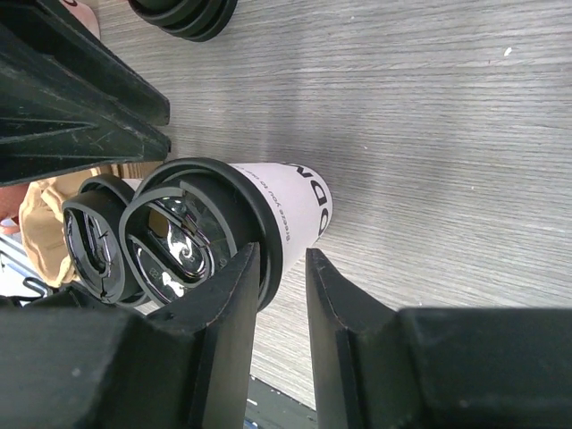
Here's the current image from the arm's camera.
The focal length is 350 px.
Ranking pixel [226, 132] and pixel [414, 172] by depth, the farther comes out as pixel [226, 132].
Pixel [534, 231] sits 19.1 cm from the camera.
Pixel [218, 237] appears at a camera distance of 15.5 cm.
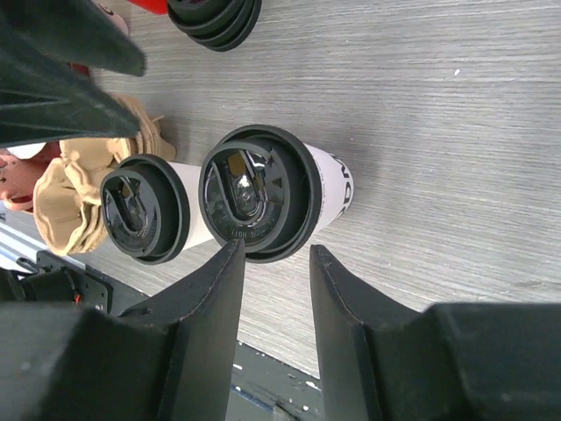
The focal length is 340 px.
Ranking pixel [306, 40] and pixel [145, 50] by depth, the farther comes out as pixel [145, 50].
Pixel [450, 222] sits 26.4 cm from the camera.
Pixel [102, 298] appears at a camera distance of 49.7 cm.
